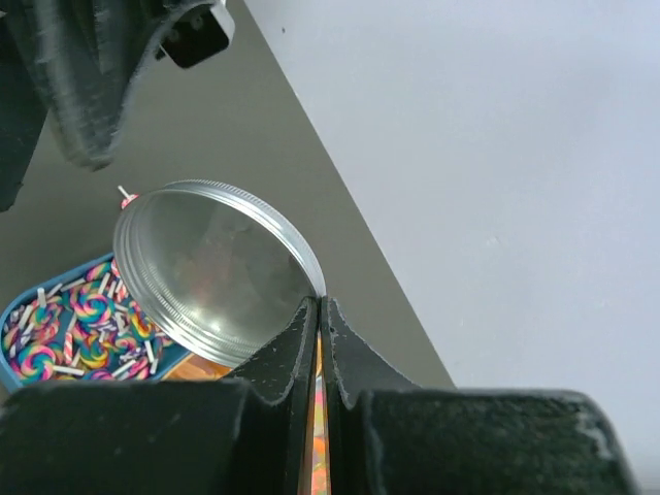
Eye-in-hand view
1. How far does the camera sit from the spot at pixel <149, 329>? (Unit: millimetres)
320 mm.
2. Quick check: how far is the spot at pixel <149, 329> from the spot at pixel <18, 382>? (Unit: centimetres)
9.2 cm.
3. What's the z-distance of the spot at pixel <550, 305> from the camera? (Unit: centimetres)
55.6 cm.
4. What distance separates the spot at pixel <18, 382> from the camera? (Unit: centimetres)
24.3 cm.
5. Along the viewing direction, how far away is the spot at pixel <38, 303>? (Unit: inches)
10.8 in.
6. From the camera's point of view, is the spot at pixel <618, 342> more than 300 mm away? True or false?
True.
